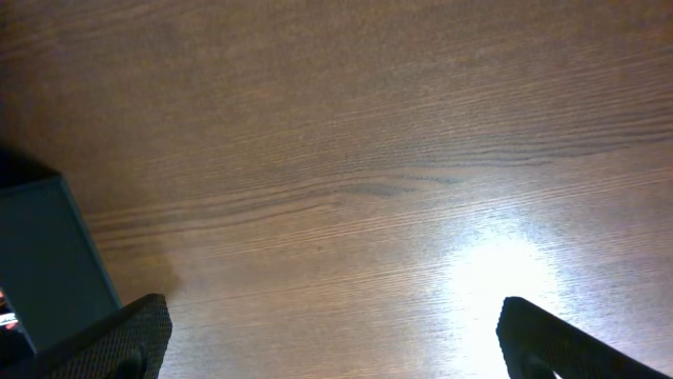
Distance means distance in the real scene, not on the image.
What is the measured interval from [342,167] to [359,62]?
8.3cm

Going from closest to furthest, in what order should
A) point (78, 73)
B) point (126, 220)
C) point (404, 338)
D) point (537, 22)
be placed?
1. point (537, 22)
2. point (78, 73)
3. point (126, 220)
4. point (404, 338)

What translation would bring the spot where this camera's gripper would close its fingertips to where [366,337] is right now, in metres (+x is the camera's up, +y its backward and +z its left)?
(-0.108, -0.232, -0.032)

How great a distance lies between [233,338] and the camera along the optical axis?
333 mm

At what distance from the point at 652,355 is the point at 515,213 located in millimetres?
204

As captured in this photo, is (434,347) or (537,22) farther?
(434,347)

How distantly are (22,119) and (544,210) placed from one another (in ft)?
1.448

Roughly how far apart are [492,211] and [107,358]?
0.929 feet

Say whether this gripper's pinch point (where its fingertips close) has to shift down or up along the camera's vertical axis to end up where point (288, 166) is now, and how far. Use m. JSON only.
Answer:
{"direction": "up", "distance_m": 0.052}

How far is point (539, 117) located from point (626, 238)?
135mm

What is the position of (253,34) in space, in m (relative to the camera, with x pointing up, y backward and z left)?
(0.116, -0.256, 0.060)

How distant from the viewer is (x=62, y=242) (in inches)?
11.13

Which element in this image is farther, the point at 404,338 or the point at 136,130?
the point at 404,338

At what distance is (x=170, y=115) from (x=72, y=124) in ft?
0.280

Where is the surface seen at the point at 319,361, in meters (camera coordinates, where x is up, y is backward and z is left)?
(-0.172, -0.337, 0.014)

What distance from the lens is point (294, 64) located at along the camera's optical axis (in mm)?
261

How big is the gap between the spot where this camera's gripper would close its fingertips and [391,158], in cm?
19.8

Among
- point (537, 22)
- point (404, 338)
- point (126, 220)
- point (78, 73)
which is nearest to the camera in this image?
point (537, 22)

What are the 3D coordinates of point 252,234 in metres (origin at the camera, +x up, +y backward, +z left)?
(-0.041, -0.301, 0.071)

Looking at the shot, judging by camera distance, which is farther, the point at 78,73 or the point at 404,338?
the point at 404,338

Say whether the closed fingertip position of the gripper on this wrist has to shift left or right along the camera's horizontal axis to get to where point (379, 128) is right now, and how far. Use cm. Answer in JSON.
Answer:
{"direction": "right", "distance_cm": 3.6}

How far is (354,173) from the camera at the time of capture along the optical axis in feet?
0.927

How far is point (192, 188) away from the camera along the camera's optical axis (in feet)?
0.957

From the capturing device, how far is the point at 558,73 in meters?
0.255

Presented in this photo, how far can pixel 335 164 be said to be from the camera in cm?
28.1

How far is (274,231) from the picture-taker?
0.983ft

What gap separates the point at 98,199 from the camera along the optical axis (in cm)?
29.8
